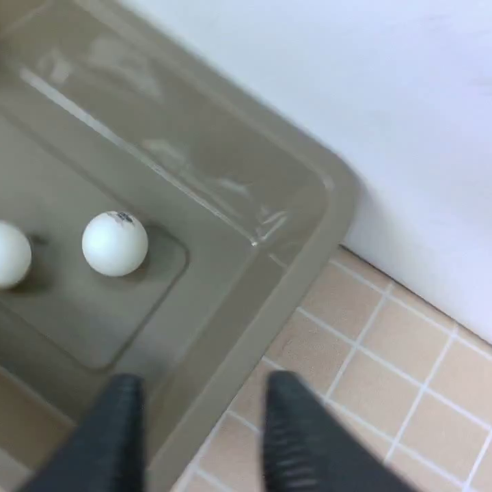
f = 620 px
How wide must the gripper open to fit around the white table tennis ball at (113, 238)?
39 millimetres

